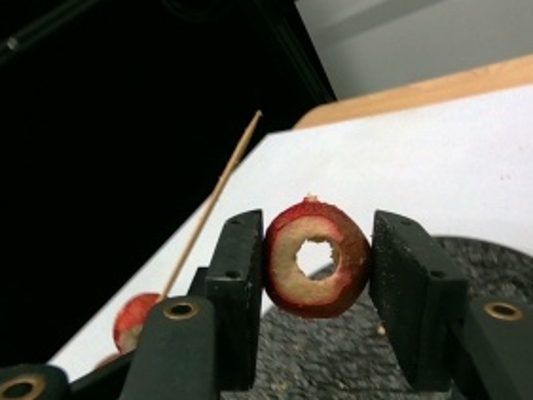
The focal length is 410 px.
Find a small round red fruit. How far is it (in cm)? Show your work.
Location: (312, 220)
Endpoints: (316, 200), (316, 317)
Span in pixels = 317 - 200 = 117 px
True span ~ 3.0 cm
Distance = focal length * true span / span in pixels = 410 * 3.0 / 117 = 10.5 cm
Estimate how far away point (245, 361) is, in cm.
7.7
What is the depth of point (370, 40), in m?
1.739
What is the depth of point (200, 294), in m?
0.084
